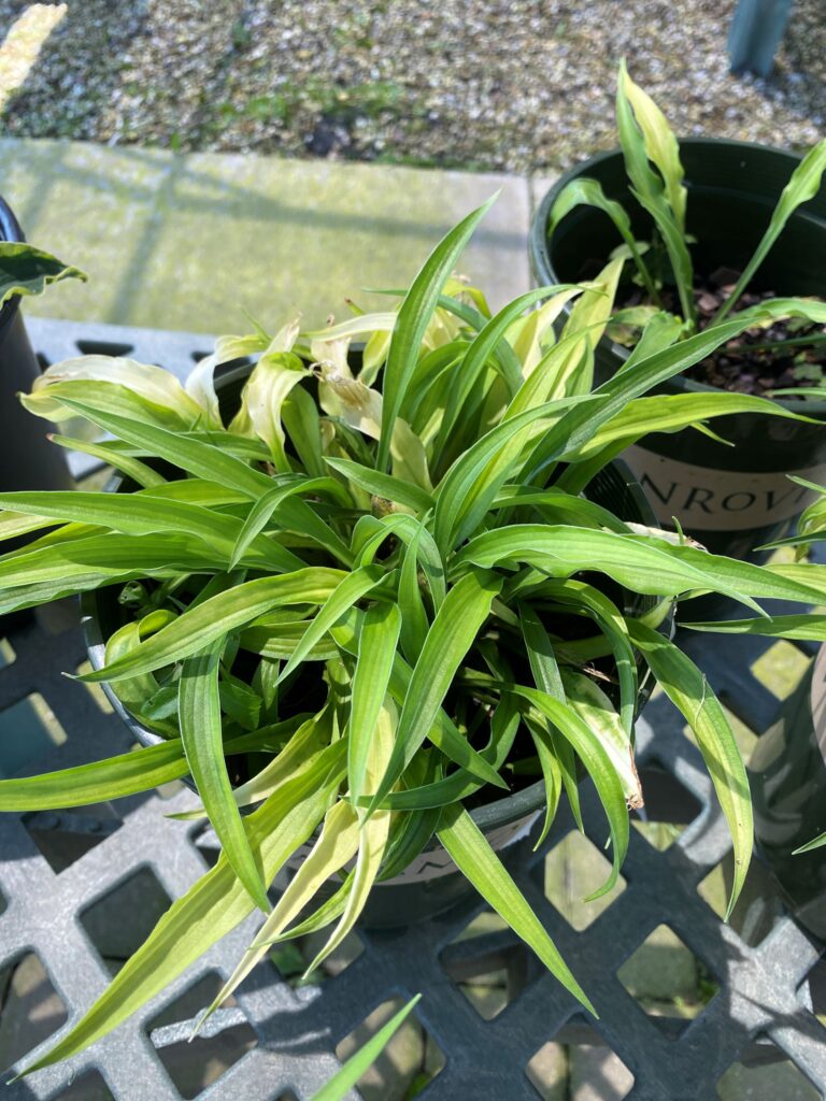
For a two-finger grasp, how wide is the pot rim seen at column 151, row 738?
Around 21 centimeters, I'd say.
Determine the distance from the pot rim seen at column 151, row 738 to the white label on pot seen at column 440, row 855.
It comes to 12 centimeters.
Please tell me the depth of the narrow green leaf seen at column 598, row 557 as seen from the camera.
Looks like 49 centimeters.
What's the distance from my viewpoint to the white label on pot seen at column 440, row 855?
I'd estimate 55 centimeters.
